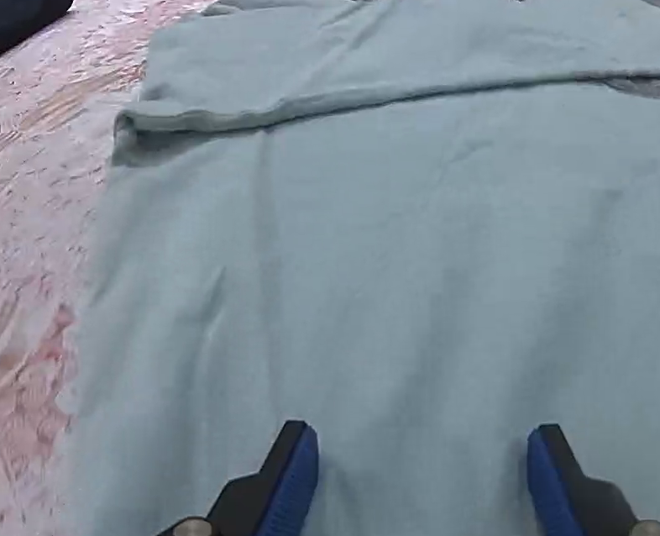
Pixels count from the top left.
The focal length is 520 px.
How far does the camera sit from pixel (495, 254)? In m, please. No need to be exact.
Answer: Estimated at 0.16 m.
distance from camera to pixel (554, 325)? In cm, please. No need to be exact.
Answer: Maybe 14 cm.
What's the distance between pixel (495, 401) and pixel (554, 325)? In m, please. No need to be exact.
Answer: Around 0.03 m.
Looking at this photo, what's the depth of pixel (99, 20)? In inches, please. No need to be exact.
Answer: Depth: 15 in.
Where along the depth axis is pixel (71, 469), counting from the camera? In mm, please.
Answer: Roughly 130 mm from the viewpoint.
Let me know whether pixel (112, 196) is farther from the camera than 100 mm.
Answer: yep
